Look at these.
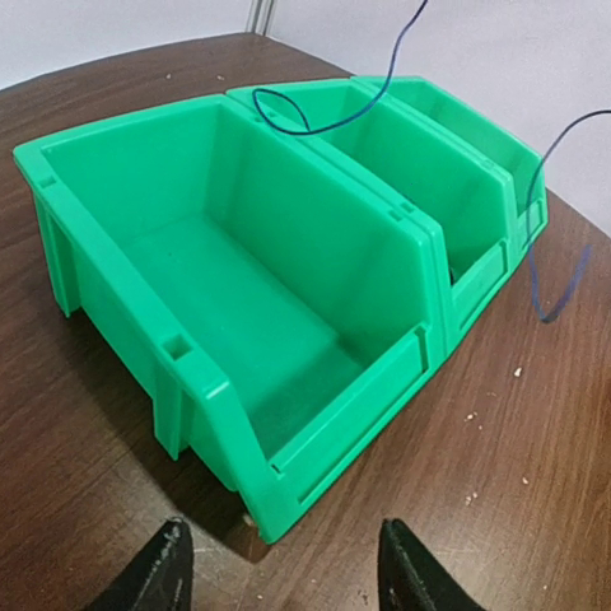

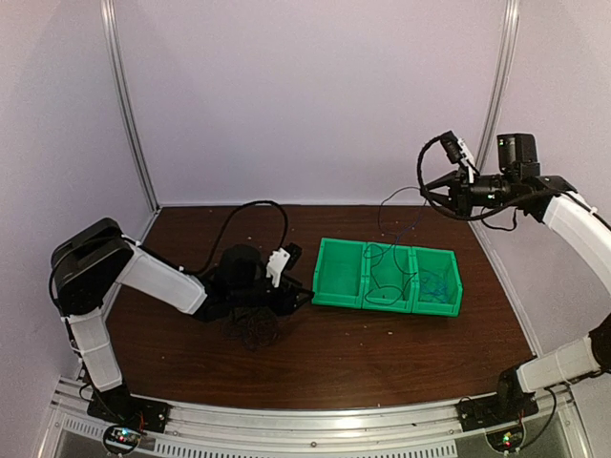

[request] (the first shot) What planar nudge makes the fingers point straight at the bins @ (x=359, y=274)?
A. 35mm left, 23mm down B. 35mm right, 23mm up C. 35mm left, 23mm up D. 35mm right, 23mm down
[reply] B. 35mm right, 23mm up
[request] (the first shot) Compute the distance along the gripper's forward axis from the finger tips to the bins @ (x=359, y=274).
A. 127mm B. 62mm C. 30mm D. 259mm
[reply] A. 127mm
